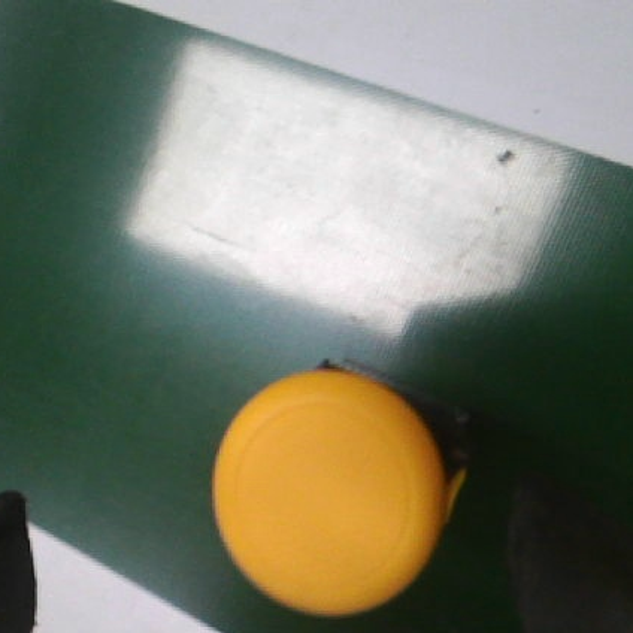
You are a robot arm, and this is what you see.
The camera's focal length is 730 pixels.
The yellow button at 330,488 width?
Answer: Something like 38 mm.
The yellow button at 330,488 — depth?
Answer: About 119 mm from the camera.
